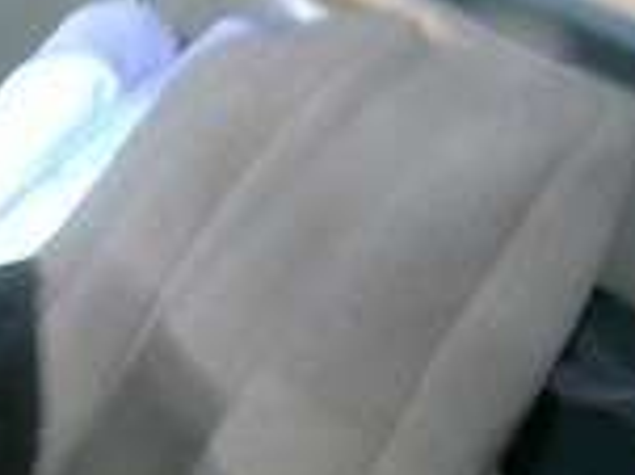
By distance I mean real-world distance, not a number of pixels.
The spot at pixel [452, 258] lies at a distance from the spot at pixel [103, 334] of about 4 centimeters.
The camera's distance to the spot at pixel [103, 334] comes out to 11 centimeters.
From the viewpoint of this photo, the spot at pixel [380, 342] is 9 centimeters away.
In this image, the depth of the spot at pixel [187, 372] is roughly 10 centimeters.
